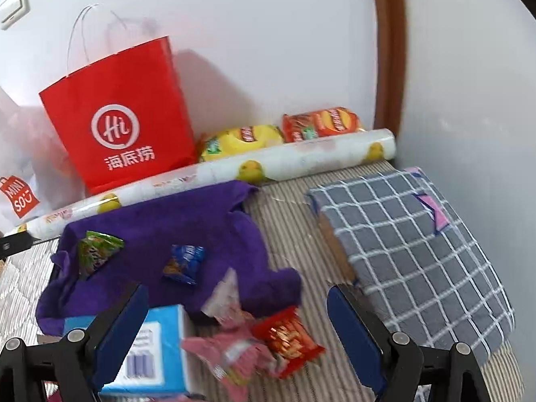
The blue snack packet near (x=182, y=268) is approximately 41 millimeters in width.
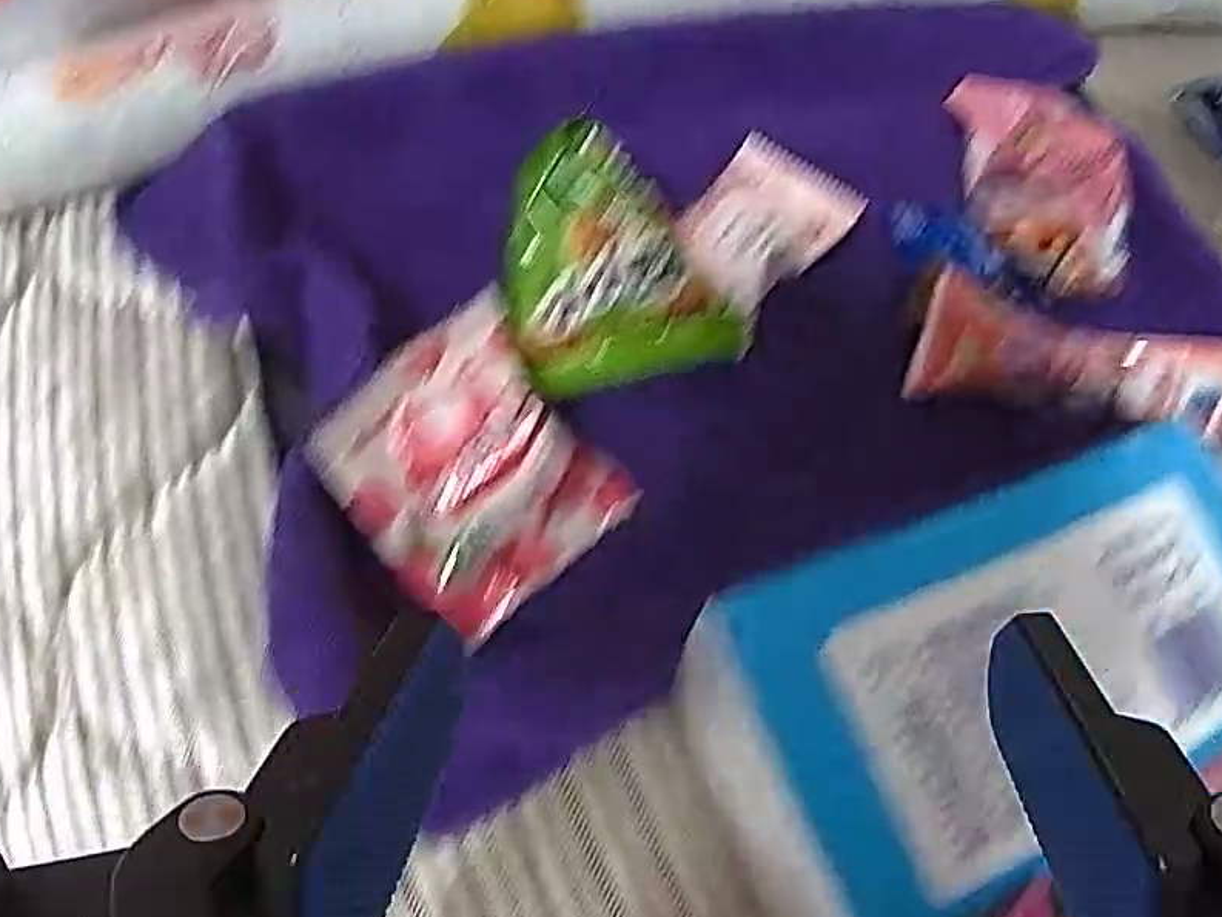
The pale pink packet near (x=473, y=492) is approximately 59 millimeters in width.
